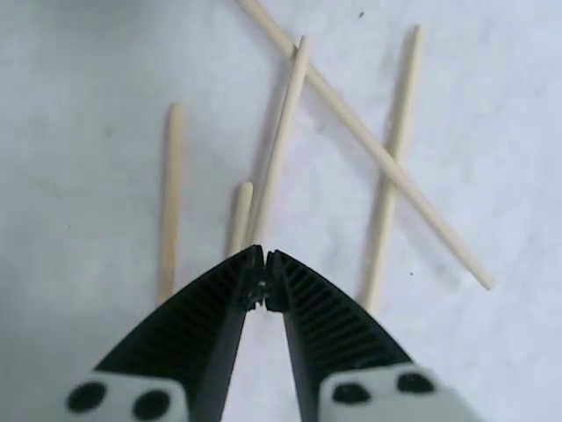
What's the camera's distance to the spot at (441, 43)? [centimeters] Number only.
16.0

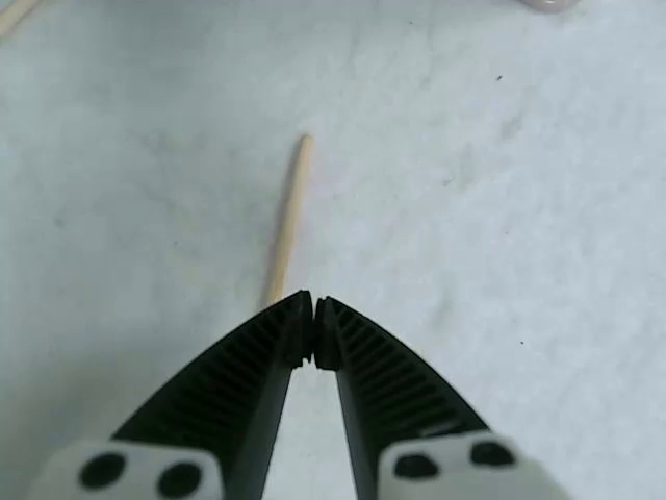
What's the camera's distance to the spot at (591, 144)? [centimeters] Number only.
19.1

